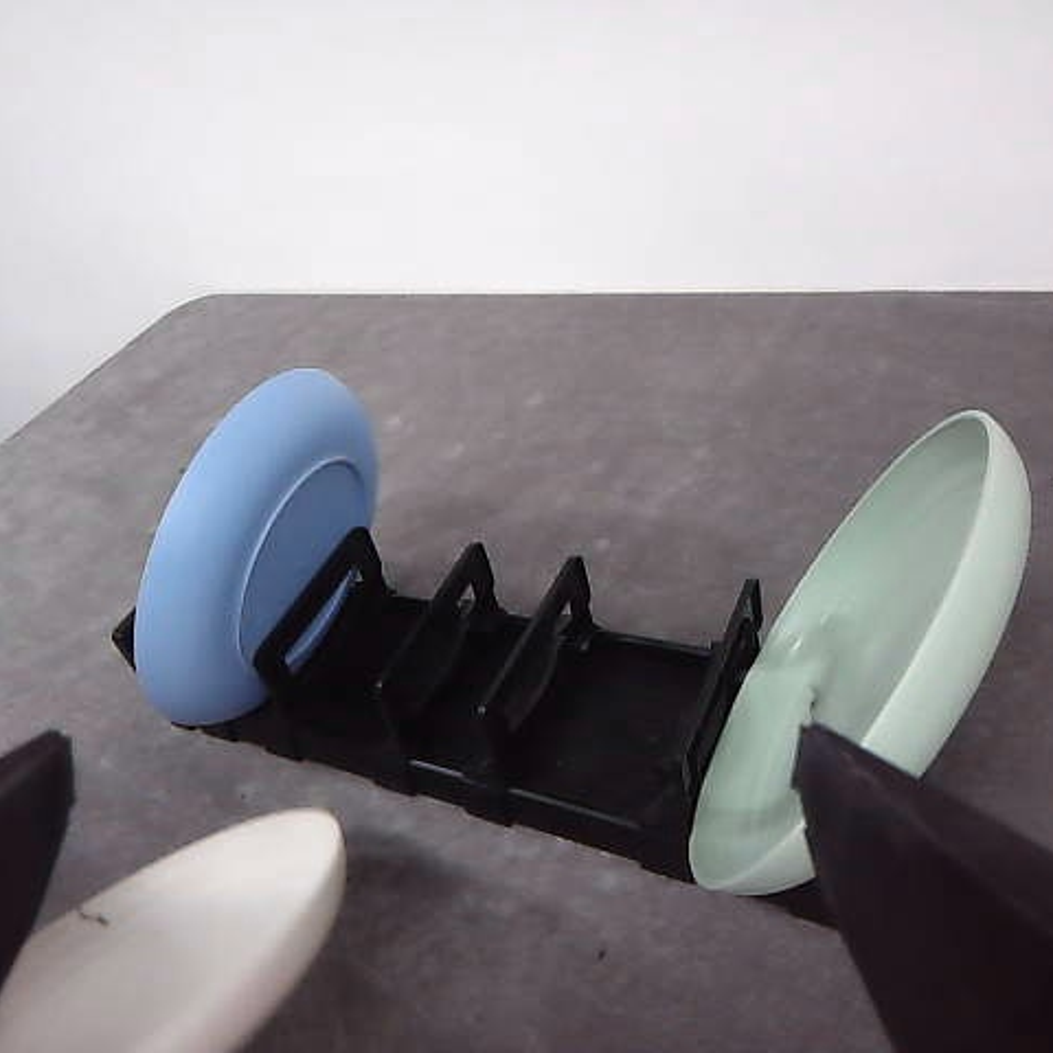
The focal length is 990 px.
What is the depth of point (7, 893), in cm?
9.8
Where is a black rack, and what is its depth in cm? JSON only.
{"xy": [560, 725], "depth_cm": 50.5}
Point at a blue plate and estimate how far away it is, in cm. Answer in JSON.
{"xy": [277, 483], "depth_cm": 46.8}
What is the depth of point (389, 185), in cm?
89.3
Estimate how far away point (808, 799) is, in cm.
10.6
